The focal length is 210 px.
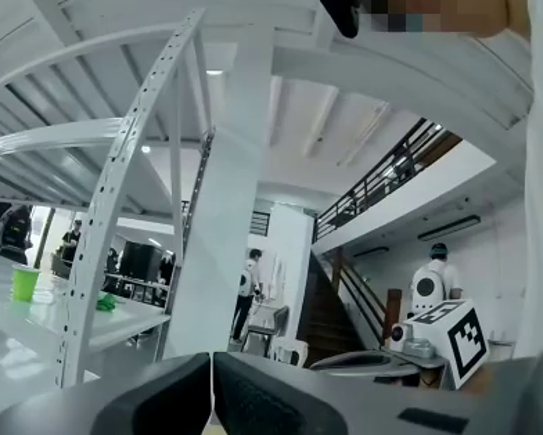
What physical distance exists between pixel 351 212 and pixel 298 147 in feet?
10.46

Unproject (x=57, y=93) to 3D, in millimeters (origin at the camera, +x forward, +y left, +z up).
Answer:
(576, 892, 636)

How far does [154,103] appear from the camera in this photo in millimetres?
360

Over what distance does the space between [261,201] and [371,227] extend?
11.975ft

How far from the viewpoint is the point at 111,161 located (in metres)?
0.30

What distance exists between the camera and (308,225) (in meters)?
3.17

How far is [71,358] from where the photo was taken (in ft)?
0.58

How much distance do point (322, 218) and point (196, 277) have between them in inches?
262.82

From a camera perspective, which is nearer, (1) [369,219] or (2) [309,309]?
(2) [309,309]

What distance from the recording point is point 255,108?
98.8cm

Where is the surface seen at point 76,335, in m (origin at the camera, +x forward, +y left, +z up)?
(0.193, 0.289, -0.178)

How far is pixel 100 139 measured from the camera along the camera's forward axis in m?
0.32

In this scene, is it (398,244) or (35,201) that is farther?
(398,244)

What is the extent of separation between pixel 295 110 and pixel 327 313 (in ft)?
17.16

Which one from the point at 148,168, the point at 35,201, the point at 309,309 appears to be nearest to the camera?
the point at 148,168

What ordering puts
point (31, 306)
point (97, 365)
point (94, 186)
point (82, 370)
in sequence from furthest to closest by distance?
point (97, 365) > point (94, 186) > point (31, 306) > point (82, 370)

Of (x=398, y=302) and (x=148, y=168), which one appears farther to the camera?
(x=398, y=302)

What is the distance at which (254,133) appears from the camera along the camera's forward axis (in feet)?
3.06

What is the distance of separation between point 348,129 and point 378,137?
929mm

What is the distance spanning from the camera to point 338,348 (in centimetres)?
312.1

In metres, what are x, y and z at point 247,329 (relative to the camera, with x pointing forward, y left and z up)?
(2.912, 0.302, -1.700)

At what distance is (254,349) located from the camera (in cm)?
291.5

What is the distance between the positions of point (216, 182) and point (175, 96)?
0.38 metres
